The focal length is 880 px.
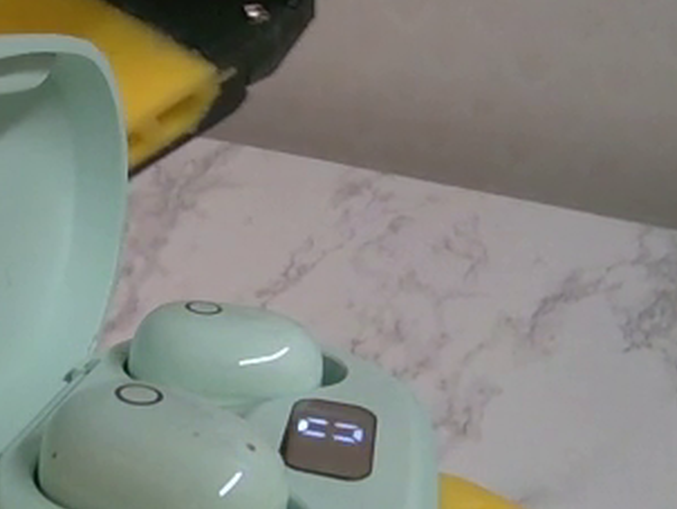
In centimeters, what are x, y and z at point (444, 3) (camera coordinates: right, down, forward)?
(8.1, -19.6, 70.6)

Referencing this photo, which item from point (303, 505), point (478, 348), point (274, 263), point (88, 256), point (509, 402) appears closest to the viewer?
point (303, 505)

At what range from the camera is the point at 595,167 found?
743 millimetres

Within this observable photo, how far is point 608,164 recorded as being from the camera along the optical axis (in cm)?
73.7

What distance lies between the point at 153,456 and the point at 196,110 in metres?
0.113

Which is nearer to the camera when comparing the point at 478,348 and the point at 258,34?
the point at 258,34

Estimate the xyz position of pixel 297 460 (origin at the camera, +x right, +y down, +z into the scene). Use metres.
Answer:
(-0.004, 0.018, 0.077)

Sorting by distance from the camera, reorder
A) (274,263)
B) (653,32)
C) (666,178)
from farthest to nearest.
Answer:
1. (666,178)
2. (653,32)
3. (274,263)

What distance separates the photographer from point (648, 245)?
655 mm

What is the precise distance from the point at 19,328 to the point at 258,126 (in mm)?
752

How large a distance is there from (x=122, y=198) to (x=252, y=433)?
4.3 centimetres

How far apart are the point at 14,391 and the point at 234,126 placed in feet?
2.522

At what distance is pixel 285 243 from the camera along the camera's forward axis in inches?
25.40

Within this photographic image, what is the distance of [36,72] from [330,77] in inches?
27.91

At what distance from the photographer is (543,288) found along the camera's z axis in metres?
0.613

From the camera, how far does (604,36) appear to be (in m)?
0.683

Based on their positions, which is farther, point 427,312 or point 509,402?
point 427,312

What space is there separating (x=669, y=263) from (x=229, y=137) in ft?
1.330

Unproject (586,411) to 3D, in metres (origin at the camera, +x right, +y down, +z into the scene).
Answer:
(0.138, 0.089, 0.523)

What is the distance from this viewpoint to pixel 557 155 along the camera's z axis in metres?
0.747

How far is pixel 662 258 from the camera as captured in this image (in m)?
0.643

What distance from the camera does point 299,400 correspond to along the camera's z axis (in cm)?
8.9

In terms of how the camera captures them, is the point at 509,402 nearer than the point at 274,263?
Yes
